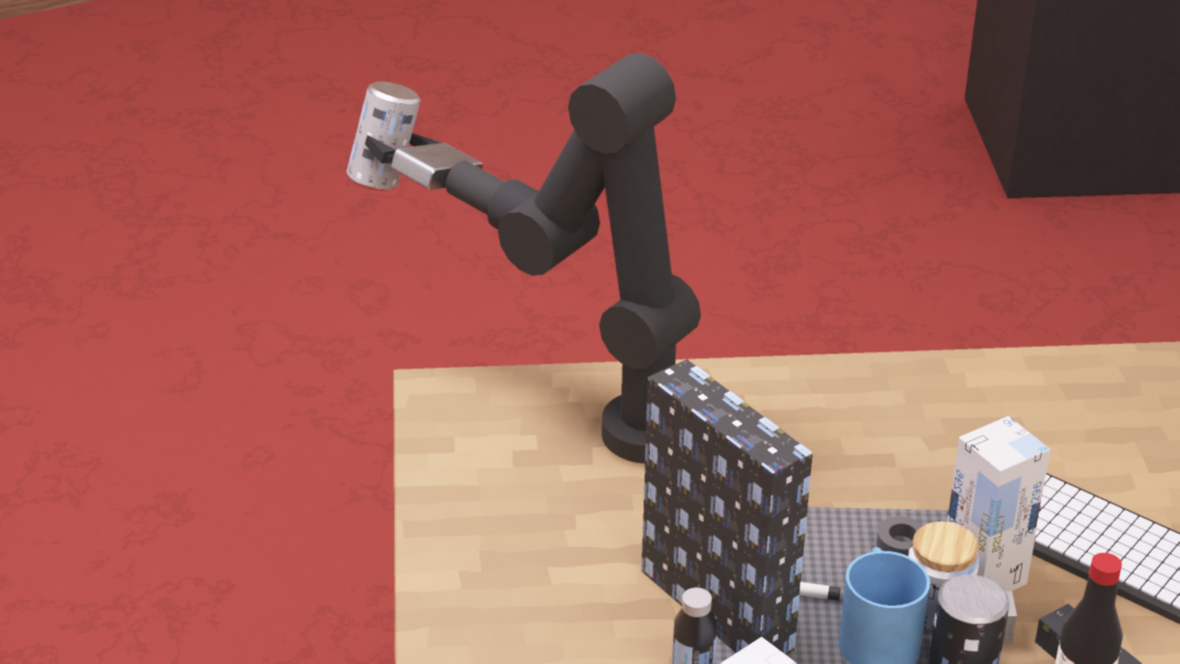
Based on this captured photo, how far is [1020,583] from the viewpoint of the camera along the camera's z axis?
244.6 centimetres

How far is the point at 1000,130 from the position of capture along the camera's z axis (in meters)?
4.345

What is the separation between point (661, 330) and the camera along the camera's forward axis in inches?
98.78

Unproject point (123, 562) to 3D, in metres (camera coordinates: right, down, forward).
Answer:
(-0.733, 0.362, 3.423)

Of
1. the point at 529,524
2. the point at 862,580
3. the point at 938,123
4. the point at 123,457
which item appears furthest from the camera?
the point at 938,123

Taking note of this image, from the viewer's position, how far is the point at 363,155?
267.9 cm

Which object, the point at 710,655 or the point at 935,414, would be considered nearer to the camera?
the point at 710,655

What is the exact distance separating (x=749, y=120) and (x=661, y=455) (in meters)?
2.307

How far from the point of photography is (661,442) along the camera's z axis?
2.327 m

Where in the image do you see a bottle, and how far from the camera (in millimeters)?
(695,630), 2261 millimeters

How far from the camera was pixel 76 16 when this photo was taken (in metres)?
4.891

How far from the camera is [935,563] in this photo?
233.4cm

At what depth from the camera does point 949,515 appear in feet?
7.934

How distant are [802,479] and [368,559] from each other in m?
1.364

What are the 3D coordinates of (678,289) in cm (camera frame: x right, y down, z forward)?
(10.4, -5.0, 254.7)

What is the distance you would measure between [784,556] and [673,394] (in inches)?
8.02

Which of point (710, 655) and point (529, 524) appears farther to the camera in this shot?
point (529, 524)

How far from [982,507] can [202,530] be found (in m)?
1.543
